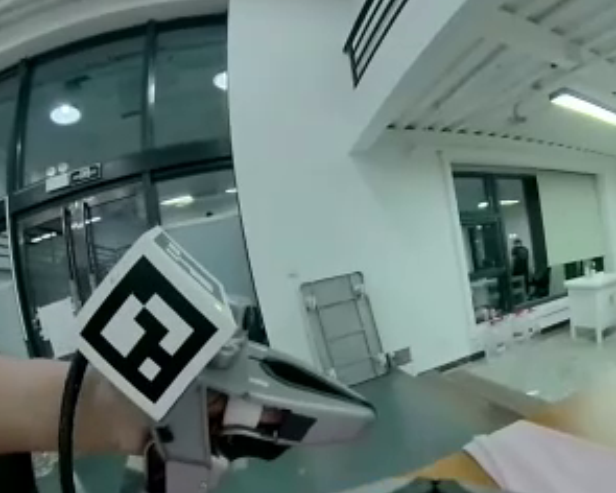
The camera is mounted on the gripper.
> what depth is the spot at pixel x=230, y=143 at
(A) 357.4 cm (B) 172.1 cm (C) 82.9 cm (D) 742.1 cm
(A)
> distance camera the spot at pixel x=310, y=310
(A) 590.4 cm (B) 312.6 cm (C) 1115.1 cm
(B)
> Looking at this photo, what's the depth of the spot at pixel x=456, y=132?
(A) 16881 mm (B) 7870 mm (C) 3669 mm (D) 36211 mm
(C)
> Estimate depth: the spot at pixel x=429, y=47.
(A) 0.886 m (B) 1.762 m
(B)
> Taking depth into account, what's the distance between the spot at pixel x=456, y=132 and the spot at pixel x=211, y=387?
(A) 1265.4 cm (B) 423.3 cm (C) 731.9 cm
(B)
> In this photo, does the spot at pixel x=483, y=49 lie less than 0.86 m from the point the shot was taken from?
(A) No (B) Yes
(A)
